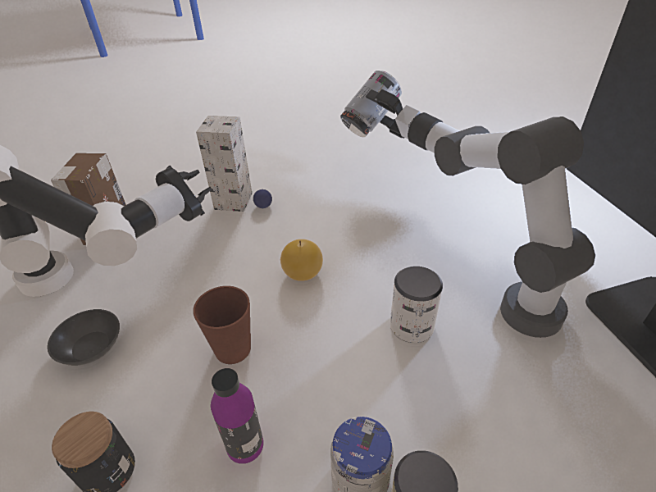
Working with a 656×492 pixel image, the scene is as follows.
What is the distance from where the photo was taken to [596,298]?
0.806m

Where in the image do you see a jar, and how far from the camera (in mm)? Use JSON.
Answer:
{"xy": [366, 108], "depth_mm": 974}

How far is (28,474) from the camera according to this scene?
0.616 m

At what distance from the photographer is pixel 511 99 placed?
1.424m

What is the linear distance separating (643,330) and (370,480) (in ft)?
1.753

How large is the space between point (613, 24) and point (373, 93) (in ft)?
5.197

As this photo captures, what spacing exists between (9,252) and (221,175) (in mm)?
401

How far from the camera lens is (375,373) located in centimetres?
71.8

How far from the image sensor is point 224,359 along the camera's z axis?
0.726 m

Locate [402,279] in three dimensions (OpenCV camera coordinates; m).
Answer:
(0.114, 0.051, 0.714)

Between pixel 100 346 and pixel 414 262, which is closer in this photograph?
pixel 100 346

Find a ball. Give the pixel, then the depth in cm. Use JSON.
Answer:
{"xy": [262, 198], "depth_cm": 101.0}

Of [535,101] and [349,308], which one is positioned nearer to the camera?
[349,308]

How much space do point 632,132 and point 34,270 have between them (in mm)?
1031

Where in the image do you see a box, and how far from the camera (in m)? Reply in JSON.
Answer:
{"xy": [225, 161], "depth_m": 0.951}

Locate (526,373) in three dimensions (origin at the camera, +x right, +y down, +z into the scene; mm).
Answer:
(305, 195, 711)

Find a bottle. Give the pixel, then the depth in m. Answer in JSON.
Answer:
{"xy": [236, 416], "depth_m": 0.544}

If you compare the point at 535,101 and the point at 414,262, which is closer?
the point at 414,262

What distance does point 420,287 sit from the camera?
70.1 centimetres

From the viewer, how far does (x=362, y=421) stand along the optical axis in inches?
21.99

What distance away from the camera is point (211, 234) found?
0.978 meters
